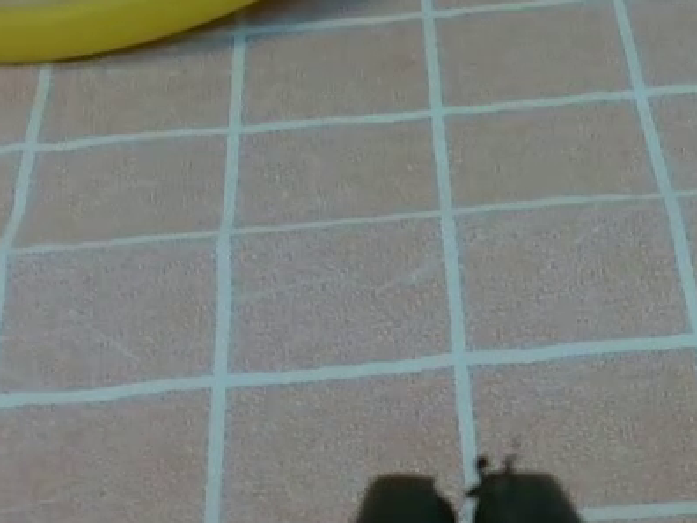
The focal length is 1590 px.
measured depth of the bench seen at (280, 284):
331mm
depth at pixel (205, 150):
363mm
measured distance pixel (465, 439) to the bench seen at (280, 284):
57mm
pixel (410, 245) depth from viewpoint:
335mm
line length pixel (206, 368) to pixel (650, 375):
87mm
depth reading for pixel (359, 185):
350mm
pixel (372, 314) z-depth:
323mm
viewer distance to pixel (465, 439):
298mm
